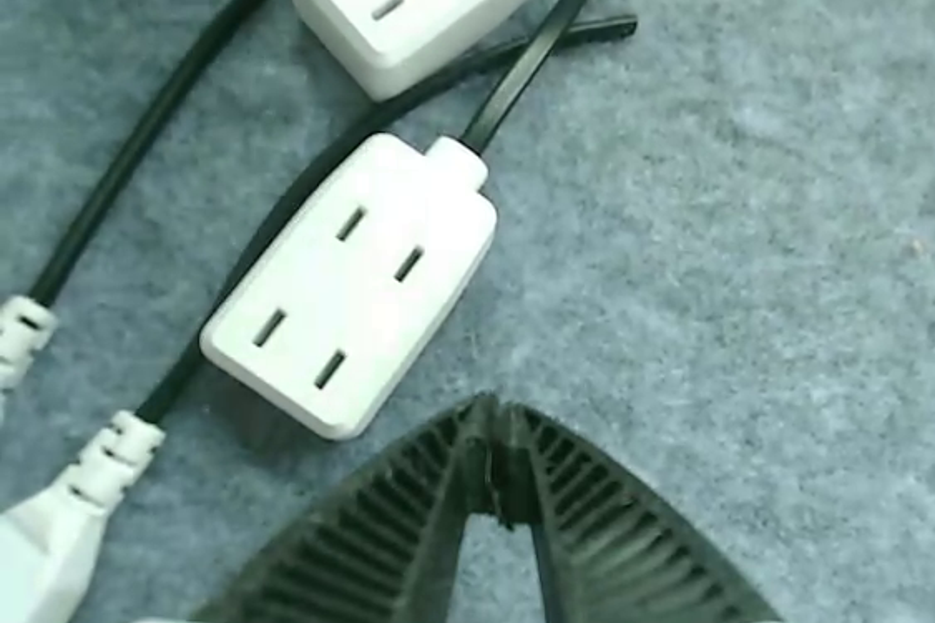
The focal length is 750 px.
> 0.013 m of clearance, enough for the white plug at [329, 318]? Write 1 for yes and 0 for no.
0
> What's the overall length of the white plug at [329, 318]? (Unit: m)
0.057 m
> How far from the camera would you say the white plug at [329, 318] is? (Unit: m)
0.123 m
